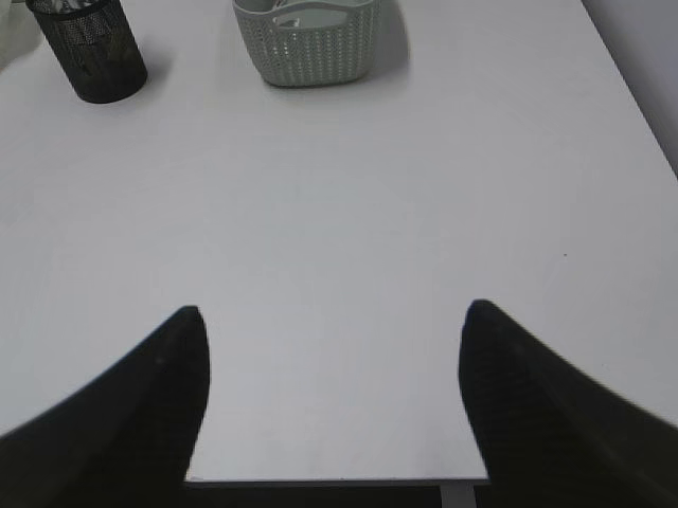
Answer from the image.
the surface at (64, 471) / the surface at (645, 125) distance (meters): 0.536
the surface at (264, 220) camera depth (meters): 0.437
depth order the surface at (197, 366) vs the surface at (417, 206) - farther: surface at (417, 206)
